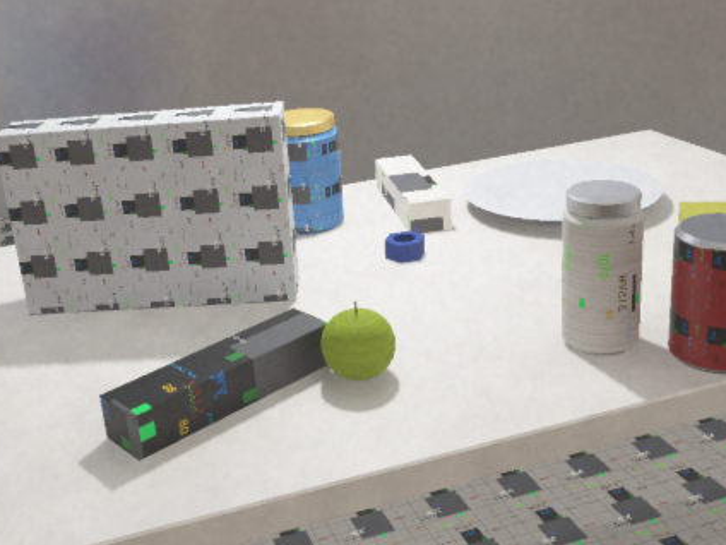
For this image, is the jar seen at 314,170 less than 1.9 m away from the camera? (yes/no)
Yes
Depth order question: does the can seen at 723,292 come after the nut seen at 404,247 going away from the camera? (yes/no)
No
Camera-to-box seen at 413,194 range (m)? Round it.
Approx. 1.10 m
